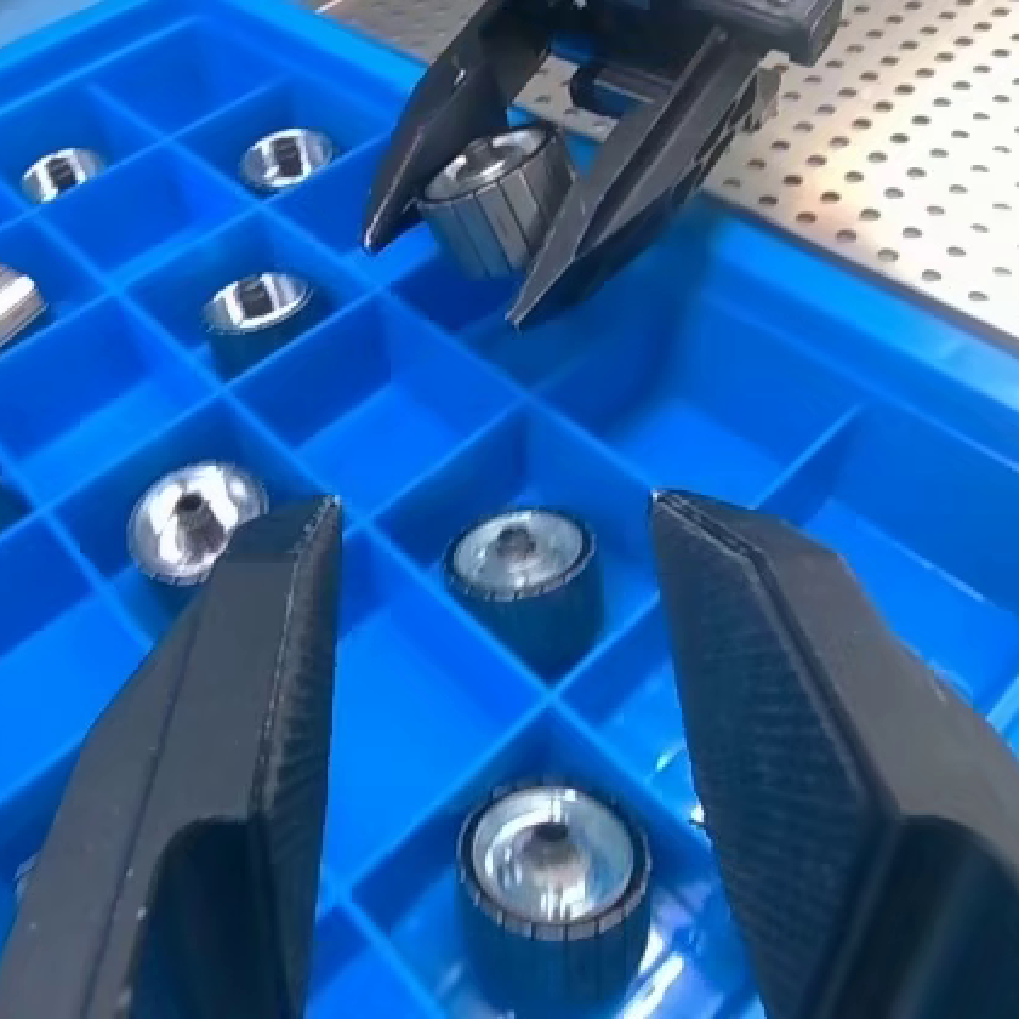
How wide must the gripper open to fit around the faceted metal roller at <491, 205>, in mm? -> 34 millimeters
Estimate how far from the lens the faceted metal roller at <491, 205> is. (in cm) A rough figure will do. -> 21 centimeters
